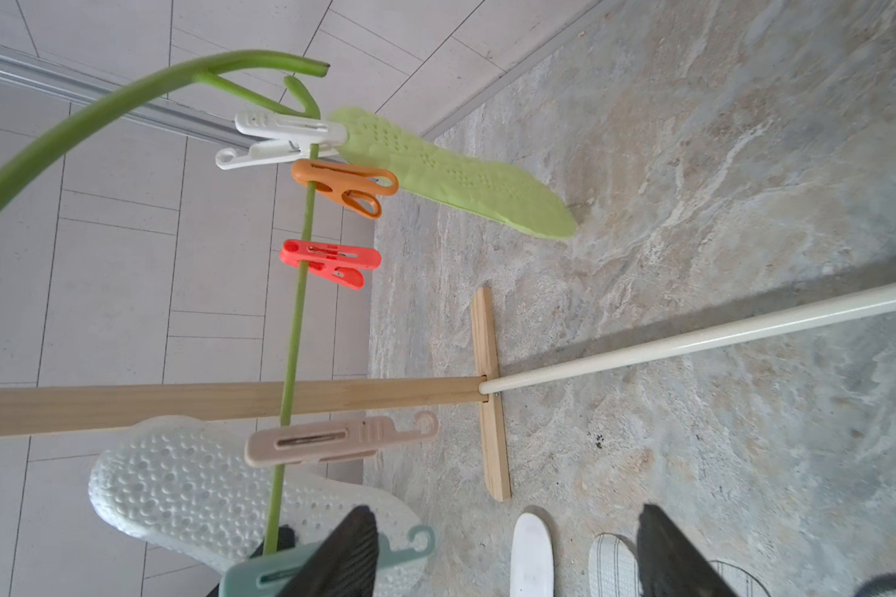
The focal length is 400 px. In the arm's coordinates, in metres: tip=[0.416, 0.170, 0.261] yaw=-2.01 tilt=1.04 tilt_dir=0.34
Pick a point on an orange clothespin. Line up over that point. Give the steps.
Orange clothespin: pixel (345, 181)
Spot straight below the gripper: (803, 437)
Error right in the picture ≈ -0.141 m
Error up in the picture ≈ 0.133 m
Picture right, in the arm's axes = (cos(yaw), sin(yaw)) = (cos(-2.01), sin(-2.01)) = (-0.425, -0.905)
Picture up, in the arm's axes = (-sin(yaw), cos(yaw)) = (0.905, -0.425)
Move = error right × picture right + error up × picture up = -0.141 × (-0.425, -0.905) + 0.133 × (0.905, -0.425) = (0.180, 0.071) m
Goal = tip + move = (0.416, 0.170) + (0.180, 0.071) = (0.596, 0.241) m
Distance to move = √(0.180² + 0.071²) = 0.193 m
Already lined up (within 0.02 m)? 0.193 ≥ 0.02, so no
